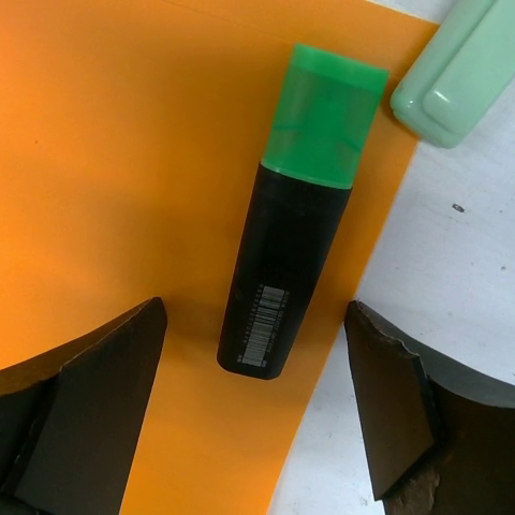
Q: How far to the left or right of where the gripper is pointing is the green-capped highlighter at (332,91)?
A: 0.9 in right
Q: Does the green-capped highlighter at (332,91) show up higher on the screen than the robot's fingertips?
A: yes
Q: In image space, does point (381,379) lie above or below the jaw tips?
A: below
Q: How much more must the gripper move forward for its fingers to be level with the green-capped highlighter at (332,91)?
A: ~0.8 in
